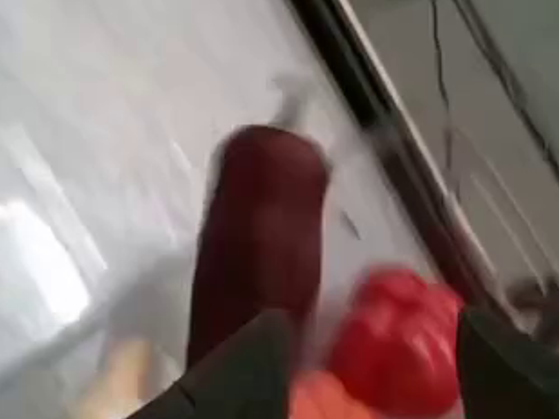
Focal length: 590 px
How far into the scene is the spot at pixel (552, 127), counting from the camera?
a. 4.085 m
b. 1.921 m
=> b.
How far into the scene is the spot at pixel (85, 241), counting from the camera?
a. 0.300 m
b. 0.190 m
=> a.
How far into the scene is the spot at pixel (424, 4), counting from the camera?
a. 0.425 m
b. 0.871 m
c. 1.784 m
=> c.
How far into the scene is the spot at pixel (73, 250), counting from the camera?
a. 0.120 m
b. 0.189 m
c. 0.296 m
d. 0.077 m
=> c.
